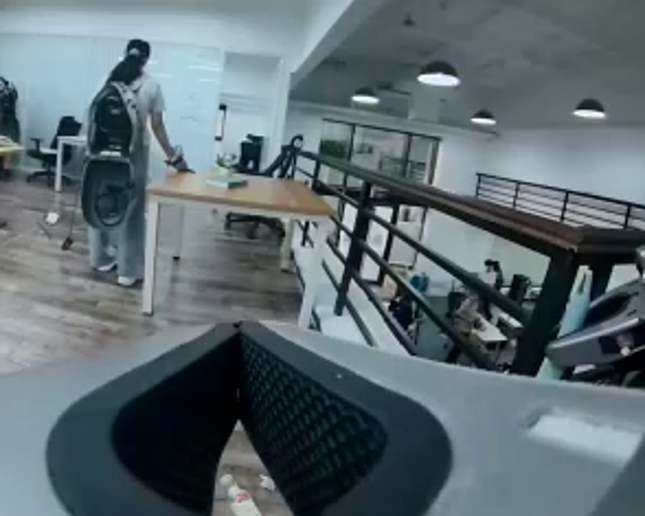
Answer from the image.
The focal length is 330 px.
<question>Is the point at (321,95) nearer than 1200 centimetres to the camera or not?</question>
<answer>yes</answer>
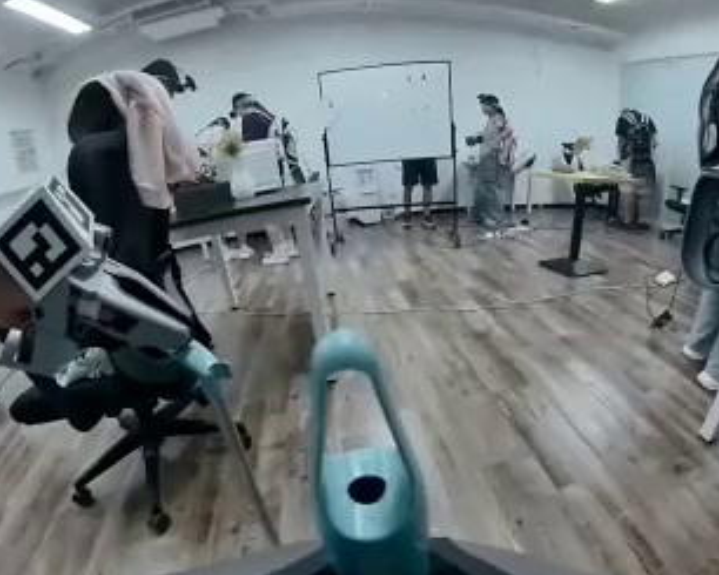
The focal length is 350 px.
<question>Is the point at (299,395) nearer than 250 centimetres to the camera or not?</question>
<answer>yes</answer>
